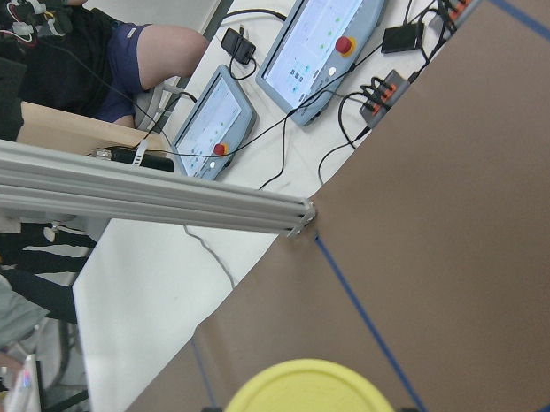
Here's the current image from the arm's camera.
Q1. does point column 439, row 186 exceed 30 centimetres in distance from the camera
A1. yes

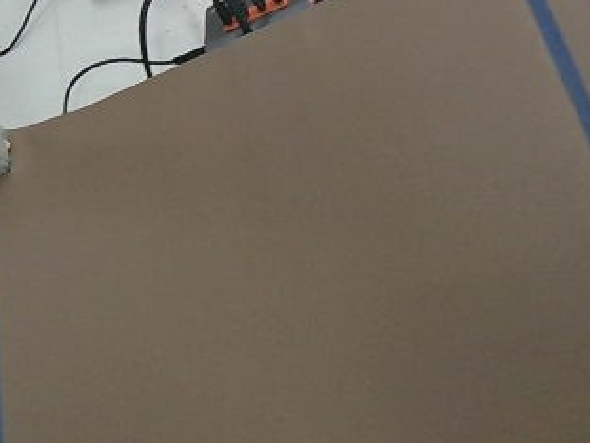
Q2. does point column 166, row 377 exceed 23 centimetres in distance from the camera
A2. yes

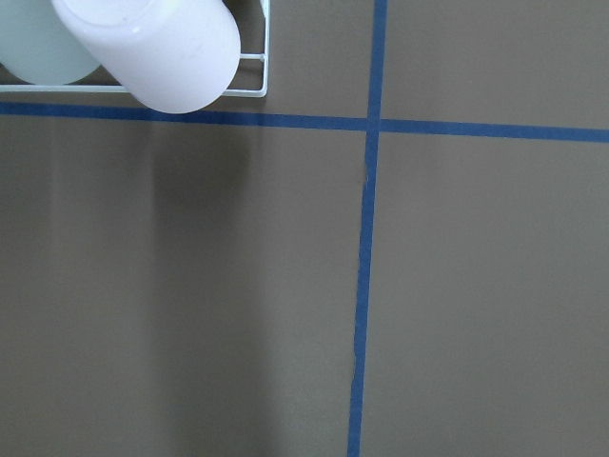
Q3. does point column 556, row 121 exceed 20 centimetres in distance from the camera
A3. yes

